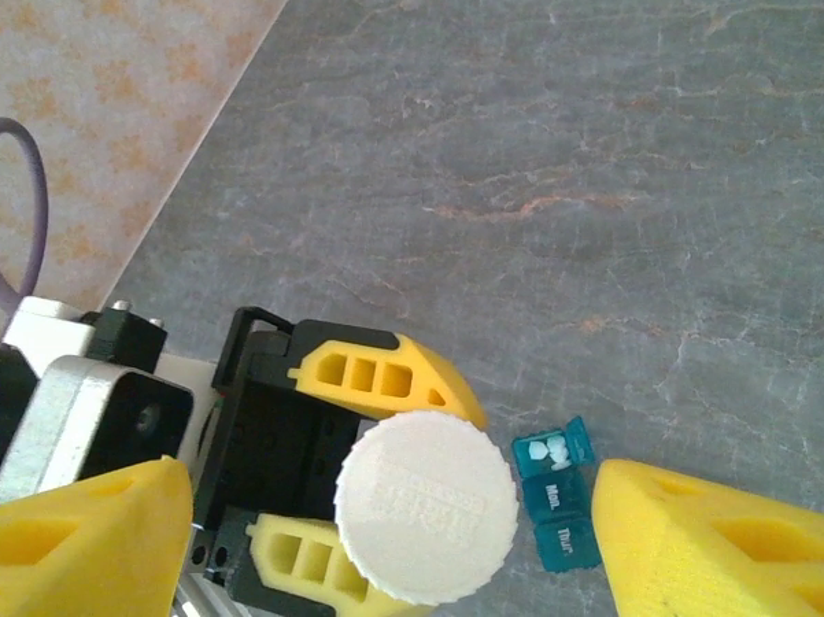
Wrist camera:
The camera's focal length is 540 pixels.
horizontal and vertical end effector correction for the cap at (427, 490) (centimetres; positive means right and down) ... 0.8, 2.0
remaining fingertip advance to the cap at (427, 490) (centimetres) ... 1.8
